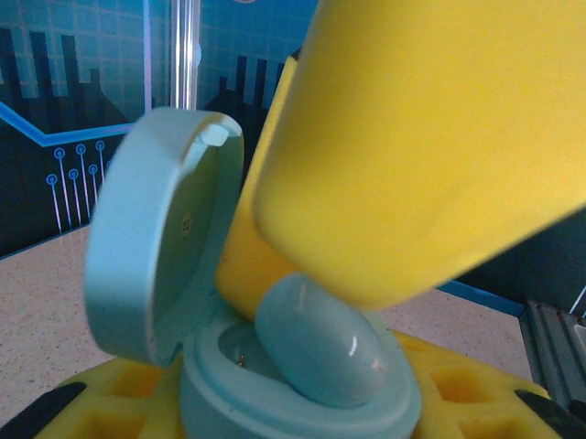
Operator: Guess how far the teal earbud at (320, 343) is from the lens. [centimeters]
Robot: Around 4.6 cm.
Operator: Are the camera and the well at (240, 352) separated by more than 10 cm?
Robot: No.
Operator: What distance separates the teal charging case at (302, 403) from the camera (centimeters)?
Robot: Around 4.5 cm.
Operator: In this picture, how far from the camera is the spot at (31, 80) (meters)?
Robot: Around 0.488 m.
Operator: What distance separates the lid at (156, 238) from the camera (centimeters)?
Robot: Around 3.8 cm.
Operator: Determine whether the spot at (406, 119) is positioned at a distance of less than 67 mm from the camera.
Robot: Yes.
